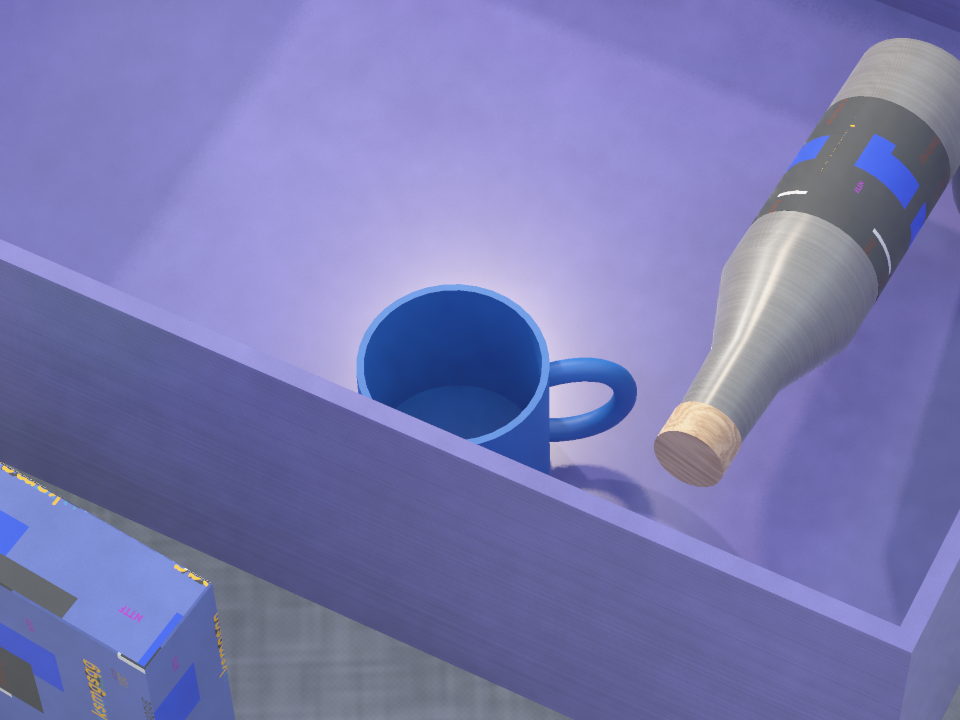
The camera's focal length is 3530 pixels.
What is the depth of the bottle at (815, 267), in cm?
142.7
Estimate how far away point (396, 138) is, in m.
1.588
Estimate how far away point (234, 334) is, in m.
1.532
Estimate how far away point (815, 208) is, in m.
1.426
